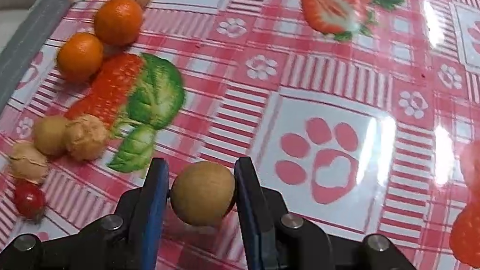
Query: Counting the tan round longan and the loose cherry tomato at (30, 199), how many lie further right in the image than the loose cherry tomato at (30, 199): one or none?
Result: One.
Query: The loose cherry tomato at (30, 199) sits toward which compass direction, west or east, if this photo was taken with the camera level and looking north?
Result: West.
